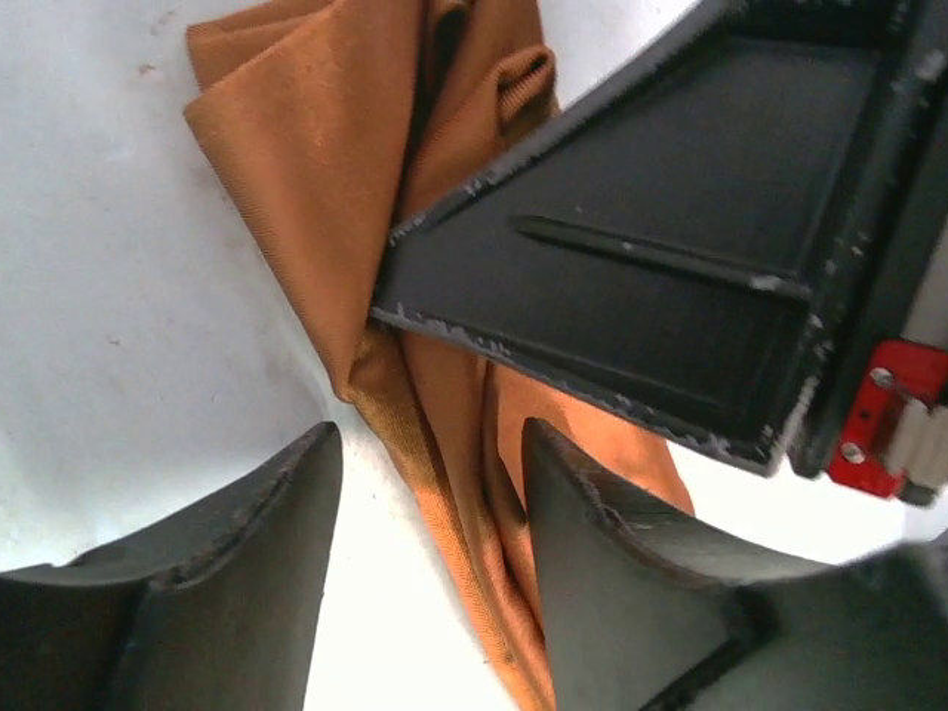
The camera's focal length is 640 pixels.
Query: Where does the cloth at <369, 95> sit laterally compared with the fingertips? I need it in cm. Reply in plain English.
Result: Laterally, the cloth at <369, 95> lies away from the gripper tips by 0.9 cm to the left.
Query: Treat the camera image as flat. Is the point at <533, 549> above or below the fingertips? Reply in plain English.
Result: In the camera image, the point at <533, 549> is below the fingertips.
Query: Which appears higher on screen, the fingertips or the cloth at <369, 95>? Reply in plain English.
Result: The cloth at <369, 95> is higher in the picture.
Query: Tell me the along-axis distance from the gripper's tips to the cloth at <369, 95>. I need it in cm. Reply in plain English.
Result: The forward offset of the cloth at <369, 95> from the gripper's fingertips along the gripper's axis is 3.1 cm.
